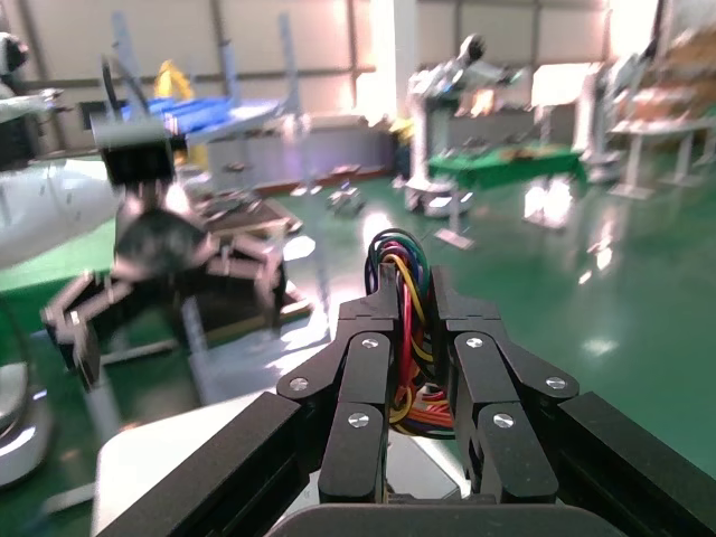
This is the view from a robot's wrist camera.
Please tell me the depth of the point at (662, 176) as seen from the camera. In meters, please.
~5.89 metres

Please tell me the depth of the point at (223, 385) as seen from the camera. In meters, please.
~1.82 metres

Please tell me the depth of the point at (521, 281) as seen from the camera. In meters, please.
~3.38 metres

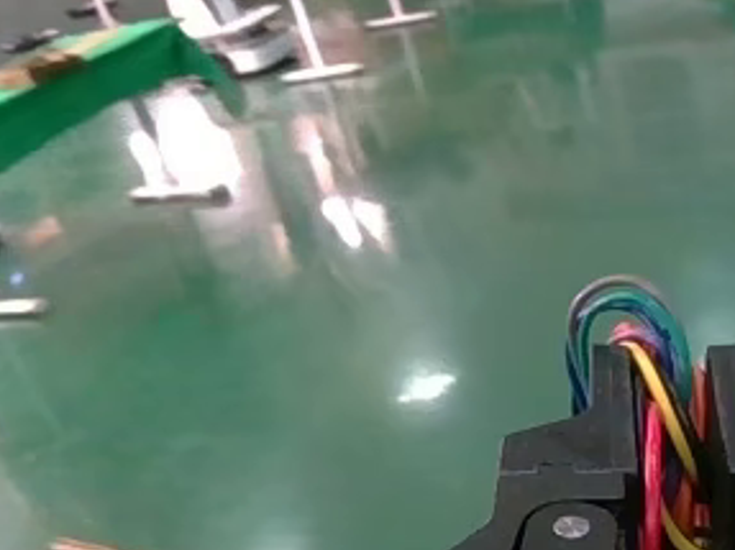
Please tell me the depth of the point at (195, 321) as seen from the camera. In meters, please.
~3.77 metres

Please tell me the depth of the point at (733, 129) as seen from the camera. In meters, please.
~3.93 metres

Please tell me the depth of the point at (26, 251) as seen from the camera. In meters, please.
~4.98 metres

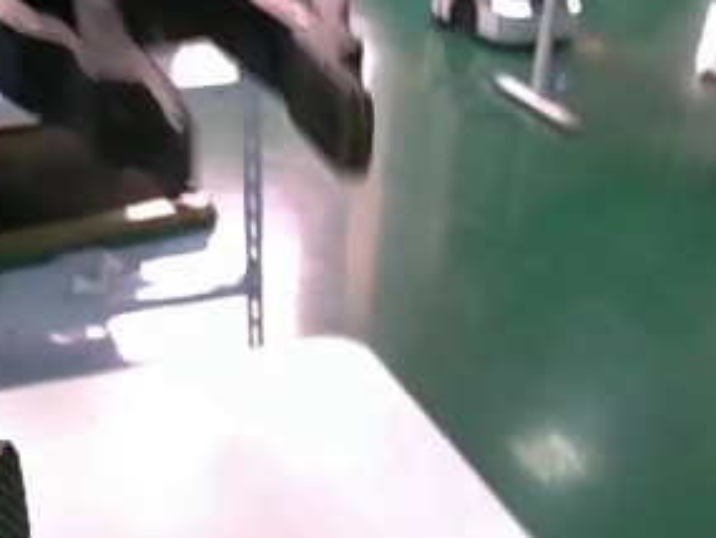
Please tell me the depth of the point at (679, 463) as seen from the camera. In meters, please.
~2.31 metres

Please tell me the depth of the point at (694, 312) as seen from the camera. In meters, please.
~2.90 metres

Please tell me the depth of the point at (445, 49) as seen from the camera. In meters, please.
~4.83 metres

